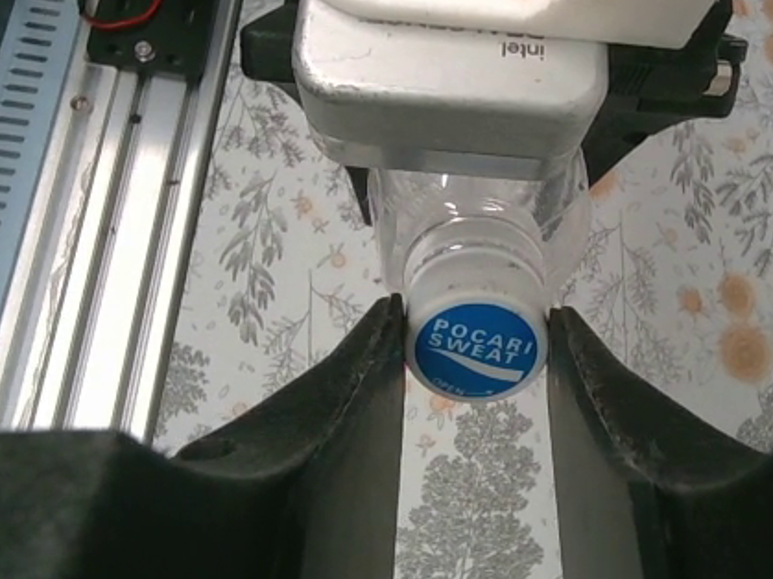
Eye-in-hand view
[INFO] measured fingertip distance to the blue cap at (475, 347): 0.8 centimetres
